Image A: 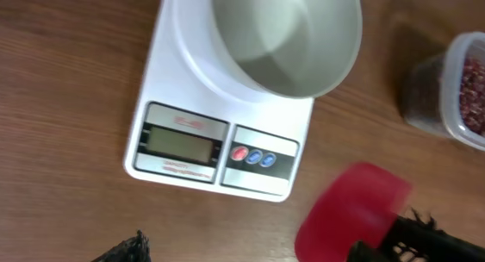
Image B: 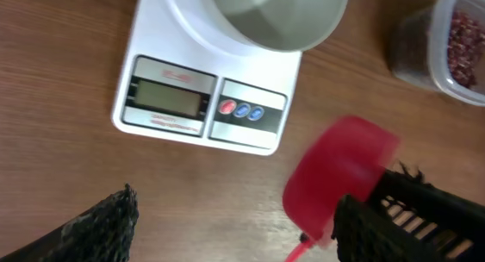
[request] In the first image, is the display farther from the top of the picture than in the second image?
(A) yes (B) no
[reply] A
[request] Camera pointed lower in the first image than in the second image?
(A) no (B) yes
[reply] A
